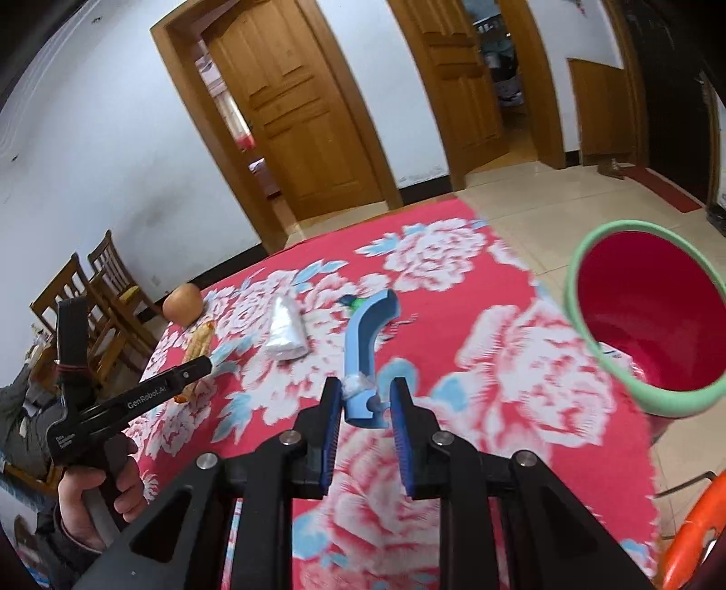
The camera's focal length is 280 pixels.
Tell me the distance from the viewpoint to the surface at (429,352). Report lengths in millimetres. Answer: About 202 millimetres.
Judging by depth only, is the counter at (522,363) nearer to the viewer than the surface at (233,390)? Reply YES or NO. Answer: YES.
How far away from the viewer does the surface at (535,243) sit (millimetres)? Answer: About 1045 millimetres.
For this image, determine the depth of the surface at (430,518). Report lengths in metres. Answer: About 0.120 metres.
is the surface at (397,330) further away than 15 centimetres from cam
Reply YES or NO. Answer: YES.
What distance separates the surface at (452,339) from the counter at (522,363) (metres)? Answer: About 0.057 metres.
